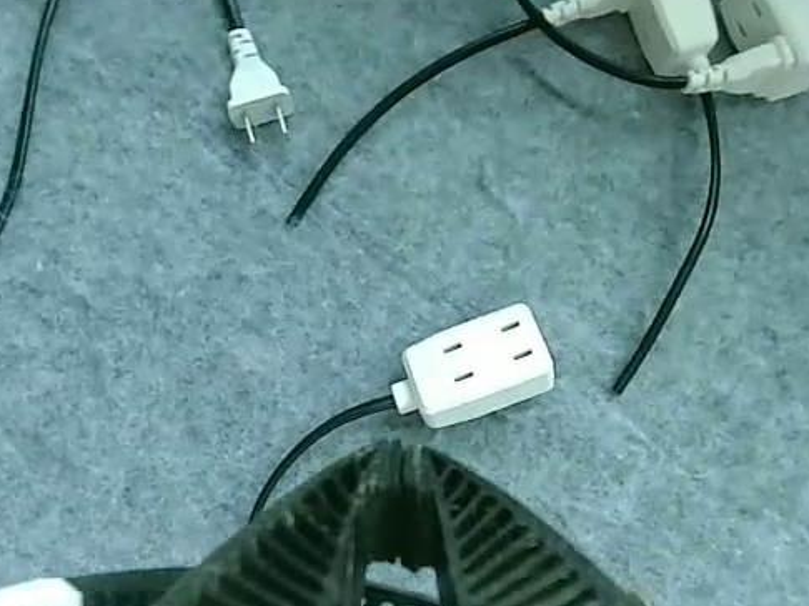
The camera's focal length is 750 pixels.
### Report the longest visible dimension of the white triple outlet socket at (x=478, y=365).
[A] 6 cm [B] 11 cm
A

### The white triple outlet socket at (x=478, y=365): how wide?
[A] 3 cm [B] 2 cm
A

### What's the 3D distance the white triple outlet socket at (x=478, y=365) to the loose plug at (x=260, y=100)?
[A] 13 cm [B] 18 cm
A

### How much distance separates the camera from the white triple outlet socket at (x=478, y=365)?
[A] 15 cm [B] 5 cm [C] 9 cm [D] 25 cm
D

